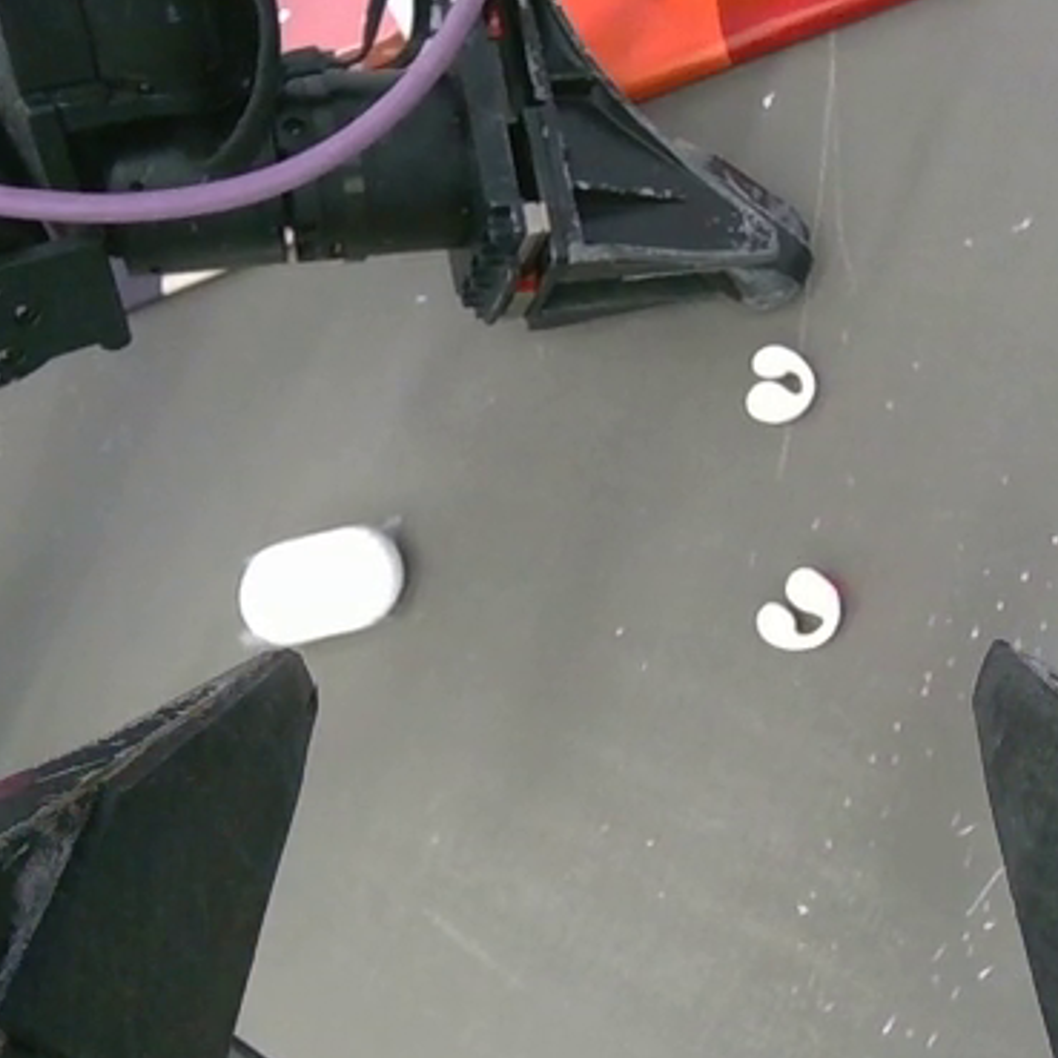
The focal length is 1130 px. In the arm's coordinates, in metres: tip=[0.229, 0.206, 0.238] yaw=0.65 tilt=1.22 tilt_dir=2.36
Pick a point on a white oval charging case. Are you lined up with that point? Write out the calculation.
White oval charging case: pixel (319, 586)
Spot straight below the gripper: (895, 800)
Offset right in the picture ~ -0.206 m
Offset up in the picture ~ 0.080 m
Picture right, in the arm's axes = (cos(yaw), sin(yaw)) = (cos(0.65), sin(0.65)) = (0.796, 0.605)
Picture up, in the arm's axes = (-sin(yaw), cos(yaw)) = (-0.605, 0.796)
Move = offset right * picture right + offset up * picture up = -0.206 * (0.796, 0.605) + 0.080 * (-0.605, 0.796) = (-0.212, -0.061) m
Goal = tip + move = (0.229, 0.206) + (-0.212, -0.061) = (0.017, 0.145) m
Distance to move = sqrt((-0.212)**2 + (-0.061)**2) = 0.221 m
Lined up (within 0.02 m)? 0.221 >= 0.02, so no
